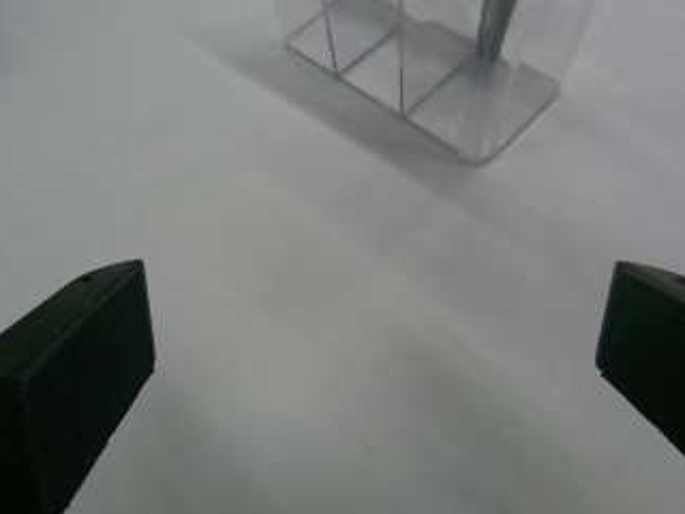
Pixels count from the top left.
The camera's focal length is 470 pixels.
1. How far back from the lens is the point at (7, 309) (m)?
Approximately 0.190 meters.
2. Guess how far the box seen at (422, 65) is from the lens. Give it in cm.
Approximately 17.3 centimeters.
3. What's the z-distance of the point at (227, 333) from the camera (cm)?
Approximately 17.3 centimeters.
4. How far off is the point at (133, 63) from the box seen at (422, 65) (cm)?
Approximately 16.8 centimeters.
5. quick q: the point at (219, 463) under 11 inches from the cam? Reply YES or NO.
YES.
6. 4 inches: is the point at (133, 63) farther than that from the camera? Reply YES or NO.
YES.
